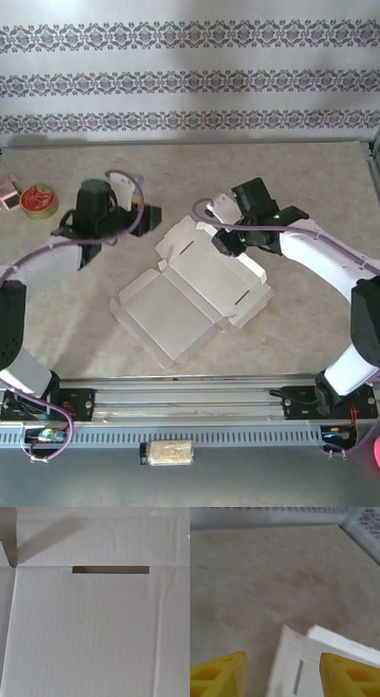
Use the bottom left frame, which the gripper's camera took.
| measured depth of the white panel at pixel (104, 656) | 209 millimeters. |
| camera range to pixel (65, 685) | 210 millimeters. |
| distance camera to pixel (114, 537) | 221 millimeters. |
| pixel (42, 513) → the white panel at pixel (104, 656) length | 104 millimeters. |
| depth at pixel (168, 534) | 213 millimeters. |
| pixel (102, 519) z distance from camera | 223 millimeters. |
